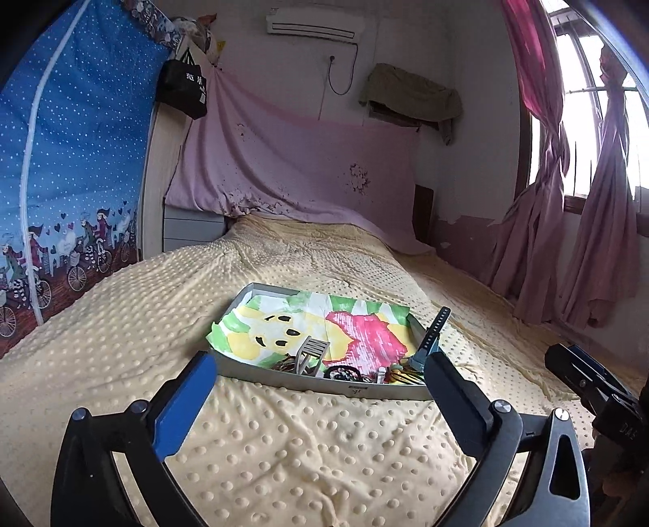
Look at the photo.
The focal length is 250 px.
(1) between the grey tray at column 284, row 375 and the dotted yellow bedspread at column 308, row 446 which is further from camera
Solution: the grey tray
(2) Which sits in front relative to the camera, the spot at column 499, row 208 or the spot at column 187, row 349?
Solution: the spot at column 187, row 349
(3) depth of the spot at column 175, row 376
Use millimeters. A rough figure will do.
Solution: 239 millimetres
(4) How much is the distance from the grey tray at column 284, row 375 to the dotted yellow bedspread at column 308, row 446? Use millimeters. A rough figure will do.
Solution: 85 millimetres
